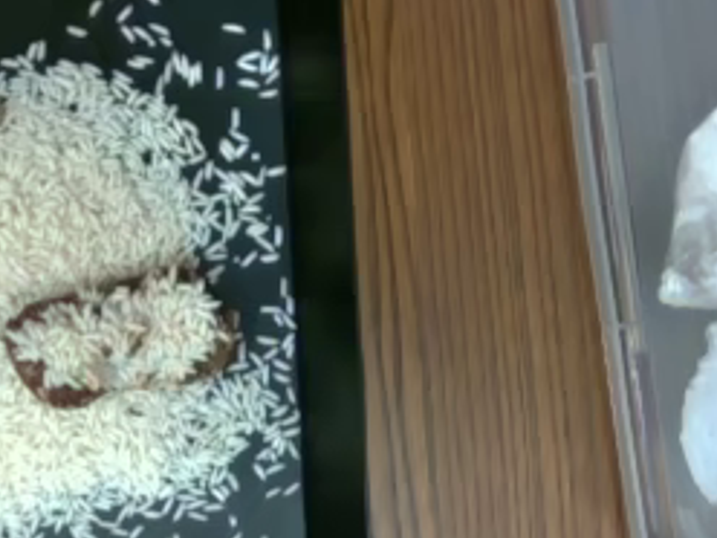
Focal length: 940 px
In camera coordinates, the spot at (267, 467) has a depth of 0.305 m.
Straight-line distance, the spot at (539, 282) to the spot at (267, 467): 0.113 m.
The range from the camera to the spot at (539, 282) is 0.339 m.
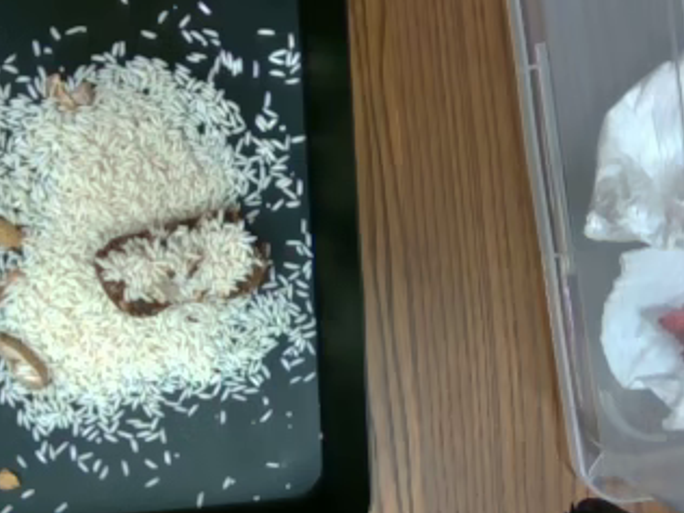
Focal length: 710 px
In camera coordinates, the spot at (221, 412) has a depth of 0.300 m.
Straight-line distance, the spot at (50, 219) to the spot at (221, 412): 0.110 m.
The range from the camera to the spot at (678, 224) is 0.298 m.
